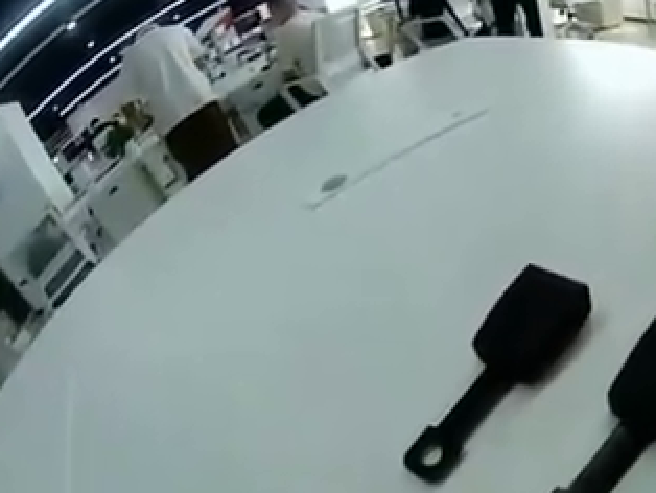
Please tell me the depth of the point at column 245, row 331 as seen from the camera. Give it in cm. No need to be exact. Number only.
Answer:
43
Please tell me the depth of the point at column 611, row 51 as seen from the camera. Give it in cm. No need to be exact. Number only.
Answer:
68
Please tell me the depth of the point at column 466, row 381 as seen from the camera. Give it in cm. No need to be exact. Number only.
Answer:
27
